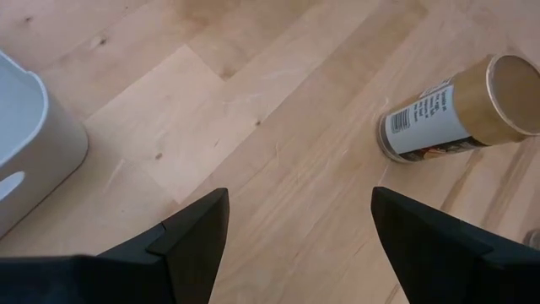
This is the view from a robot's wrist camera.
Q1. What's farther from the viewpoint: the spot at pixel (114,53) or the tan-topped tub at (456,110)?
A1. the spot at pixel (114,53)

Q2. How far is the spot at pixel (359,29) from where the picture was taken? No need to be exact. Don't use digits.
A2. eleven inches

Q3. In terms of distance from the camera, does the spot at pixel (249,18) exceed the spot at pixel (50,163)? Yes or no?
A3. yes

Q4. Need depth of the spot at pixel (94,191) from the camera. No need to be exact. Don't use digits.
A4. eight inches

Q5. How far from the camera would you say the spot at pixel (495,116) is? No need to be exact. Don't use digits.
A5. seven inches

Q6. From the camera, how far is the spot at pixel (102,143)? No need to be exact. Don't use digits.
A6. eight inches

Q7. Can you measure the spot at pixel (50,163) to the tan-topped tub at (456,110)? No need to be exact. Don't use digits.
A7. ten inches

